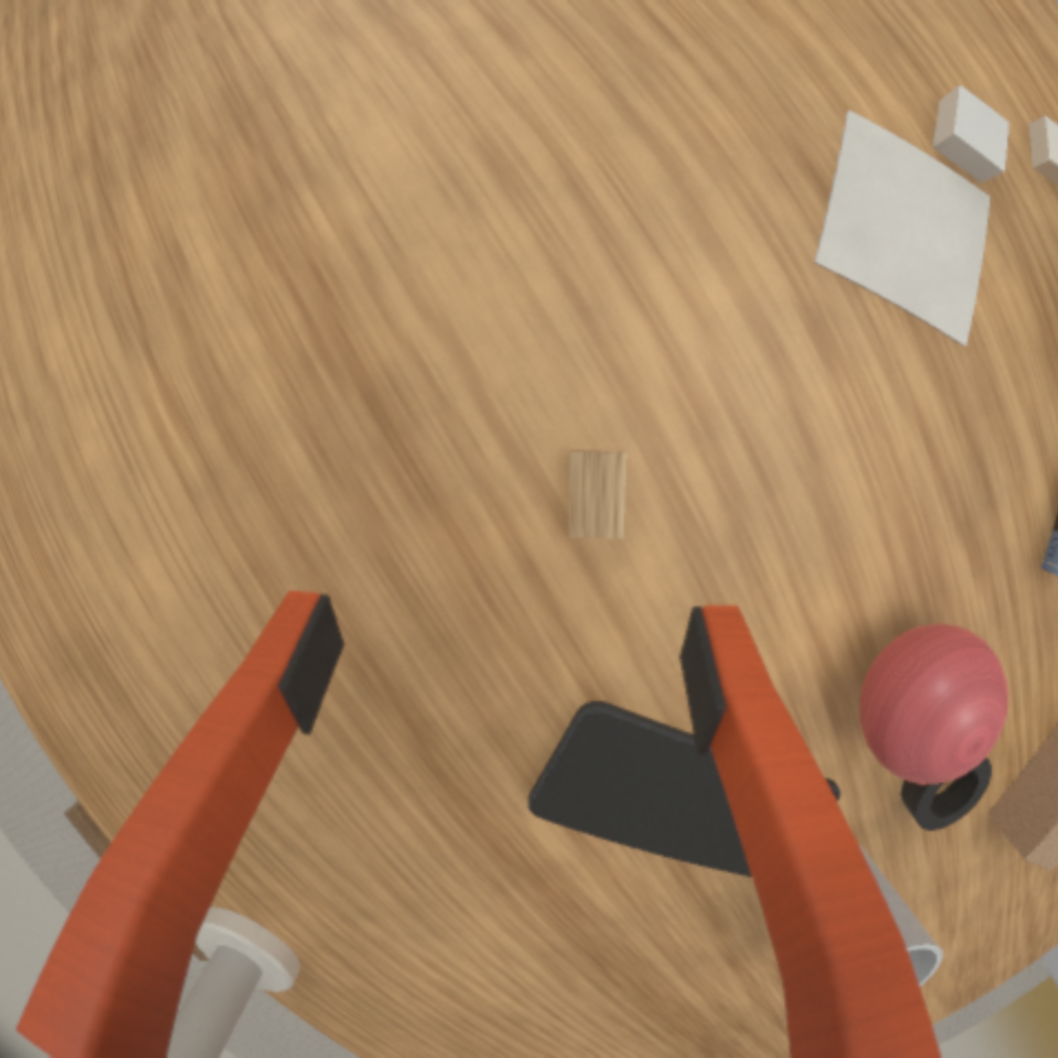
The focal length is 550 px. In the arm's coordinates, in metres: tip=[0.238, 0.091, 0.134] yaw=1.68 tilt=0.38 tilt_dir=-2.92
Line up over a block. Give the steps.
Block: pixel (596, 494)
Going straight down, the gripper lands at: (538, 534)
Offset right in the picture ≈ 0.021 m
Offset up in the picture ≈ 0.018 m
Picture right, in the arm's axes = (cos(yaw), sin(yaw)) = (cos(1.68), sin(1.68)) = (-0.109, 0.994)
Picture up, in the arm's axes = (-sin(yaw), cos(yaw)) = (-0.994, -0.109)
Move = offset right · picture right + offset up · picture up = 0.021 · (-0.109, 0.994) + 0.018 · (-0.994, -0.109) = (-0.020, 0.019) m
Goal = tip + move = (0.238, 0.091) + (-0.020, 0.019) = (0.218, 0.110) m
Length of the move = √((-0.020)² + 0.019²) = 0.028 m
Lined up before the move (within 0.02 m)? 0.028 ≥ 0.02, so no
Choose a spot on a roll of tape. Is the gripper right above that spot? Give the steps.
Roll of tape: pixel (948, 799)
Going straight down, the gripper lands at: (538, 534)
Offset right in the picture ≈ 0.229 m
Offset up in the picture ≈ -0.141 m
Picture right, in the arm's axes = (cos(yaw), sin(yaw)) = (cos(1.68), sin(1.68)) = (-0.109, 0.994)
Picture up, in the arm's axes = (-sin(yaw), cos(yaw)) = (-0.994, -0.109)
Move = offset right · picture right + offset up · picture up = 0.229 · (-0.109, 0.994) + (-0.141) · (-0.994, -0.109) = (0.115, 0.243) m
Goal = tip + move = (0.238, 0.091) + (0.115, 0.243) = (0.353, 0.334) m
Length of the move = √(0.115² + 0.243²) = 0.269 m
Lined up (within 0.02 m)? 0.269 ≥ 0.02, so no
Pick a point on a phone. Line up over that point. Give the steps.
Phone: pixel (640, 790)
Going straight down, the gripper lands at: (538, 534)
Offset right in the picture ≈ 0.048 m
Offset up in the picture ≈ -0.113 m
Picture right, in the arm's axes = (cos(yaw), sin(yaw)) = (cos(1.68), sin(1.68)) = (-0.109, 0.994)
Picture up, in the arm's axes = (-sin(yaw), cos(yaw)) = (-0.994, -0.109)
Move = offset right · picture right + offset up · picture up = 0.048 · (-0.109, 0.994) + (-0.113) · (-0.994, -0.109) = (0.107, 0.060) m
Goal = tip + move = (0.238, 0.091) + (0.107, 0.060) = (0.345, 0.151) m
Length of the move = √(0.107² + 0.060²) = 0.123 m
Lined up before the move (within 0.02 m)? 0.123 ≥ 0.02, so no
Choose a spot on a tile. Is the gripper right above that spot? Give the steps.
Tile: pixel (904, 228)
Going straight down, the gripper lands at: (538, 534)
Offset right in the picture ≈ 0.148 m
Offset up in the picture ≈ 0.133 m
Picture right, in the arm's axes = (cos(yaw), sin(yaw)) = (cos(1.68), sin(1.68)) = (-0.109, 0.994)
Picture up, in the arm's axes = (-sin(yaw), cos(yaw)) = (-0.994, -0.109)
Move = offset right · picture right + offset up · picture up = 0.148 · (-0.109, 0.994) + 0.133 · (-0.994, -0.109) = (-0.148, 0.133) m
Goal = tip + move = (0.238, 0.091) + (-0.148, 0.133) = (0.090, 0.224) m
Length of the move = √((-0.148)² + 0.133²) = 0.199 m
Lined up (within 0.02 m)? 0.199 ≥ 0.02, so no
